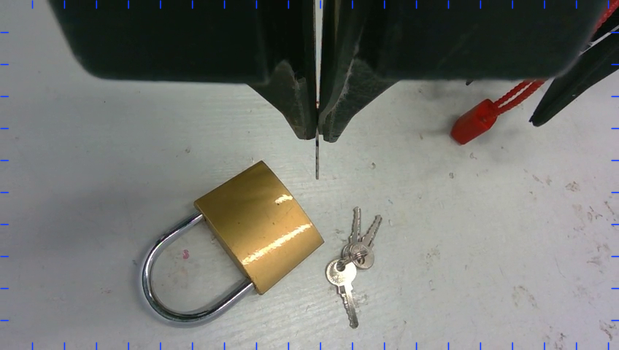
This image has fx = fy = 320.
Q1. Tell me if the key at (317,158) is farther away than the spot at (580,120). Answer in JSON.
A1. {"value": false}

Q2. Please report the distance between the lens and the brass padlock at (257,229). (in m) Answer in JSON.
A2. {"value_m": 0.185}

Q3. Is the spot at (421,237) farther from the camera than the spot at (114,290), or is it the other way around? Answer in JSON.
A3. {"value": "spot at (421,237)"}

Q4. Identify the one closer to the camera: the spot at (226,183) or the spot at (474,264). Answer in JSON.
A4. {"value": "spot at (226,183)"}

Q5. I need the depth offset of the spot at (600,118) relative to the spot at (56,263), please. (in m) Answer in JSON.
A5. {"value_m": 0.235}

